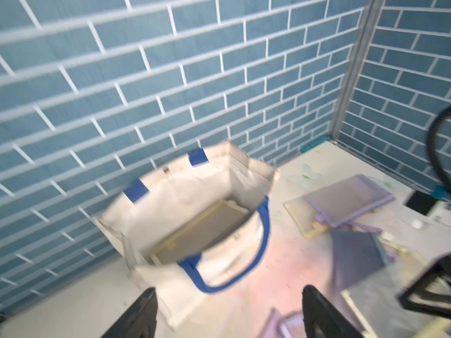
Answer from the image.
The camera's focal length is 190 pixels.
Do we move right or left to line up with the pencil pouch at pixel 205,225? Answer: left
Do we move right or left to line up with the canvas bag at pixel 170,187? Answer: left
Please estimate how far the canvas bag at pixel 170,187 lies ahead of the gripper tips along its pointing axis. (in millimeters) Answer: 322 mm
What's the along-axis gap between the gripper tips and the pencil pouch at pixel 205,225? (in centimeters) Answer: 33.4 cm
